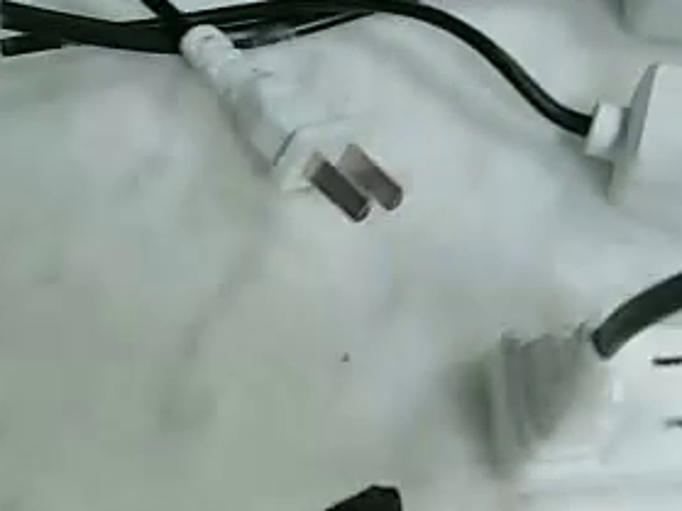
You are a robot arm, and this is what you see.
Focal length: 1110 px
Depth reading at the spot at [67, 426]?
21.6cm
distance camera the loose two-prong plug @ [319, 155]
23.1cm
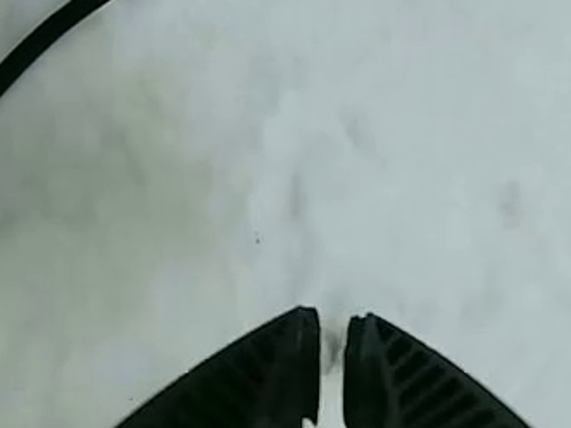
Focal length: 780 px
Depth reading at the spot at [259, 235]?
20.6cm
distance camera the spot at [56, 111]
21.0cm
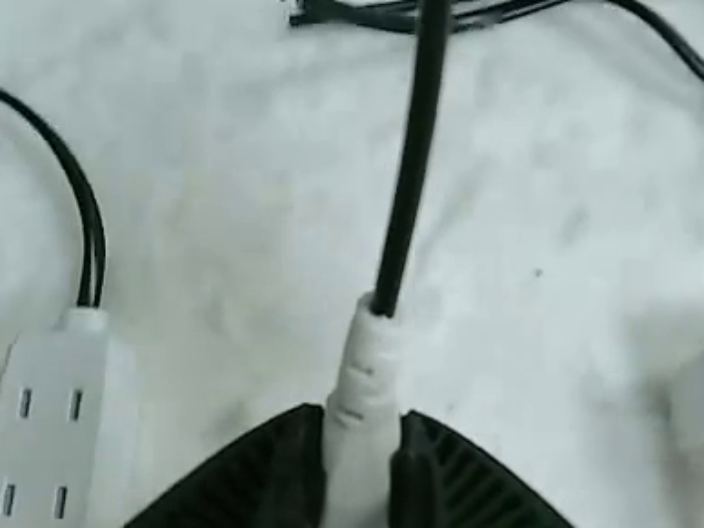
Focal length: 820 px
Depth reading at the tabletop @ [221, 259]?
22.3cm
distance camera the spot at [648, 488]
18.8cm
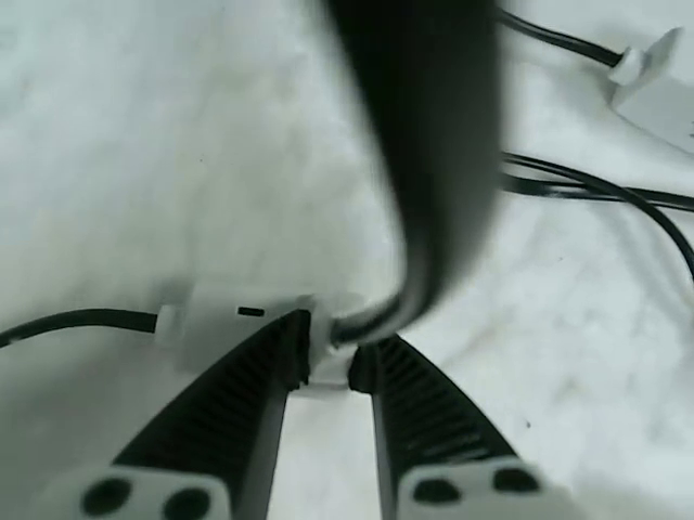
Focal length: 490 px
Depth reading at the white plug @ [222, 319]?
14.2cm
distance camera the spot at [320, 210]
15.0cm
